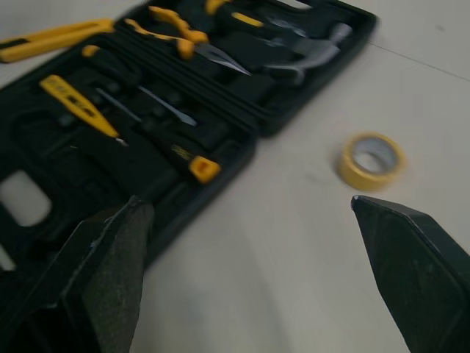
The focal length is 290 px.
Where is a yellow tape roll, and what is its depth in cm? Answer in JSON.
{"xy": [372, 159], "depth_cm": 22.1}
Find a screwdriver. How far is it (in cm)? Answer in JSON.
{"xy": [54, 84], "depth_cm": 27.5}
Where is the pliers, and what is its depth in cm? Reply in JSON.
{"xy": [193, 40], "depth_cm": 28.7}
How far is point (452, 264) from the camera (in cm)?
5.8
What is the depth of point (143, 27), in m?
0.32
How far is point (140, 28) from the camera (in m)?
0.31
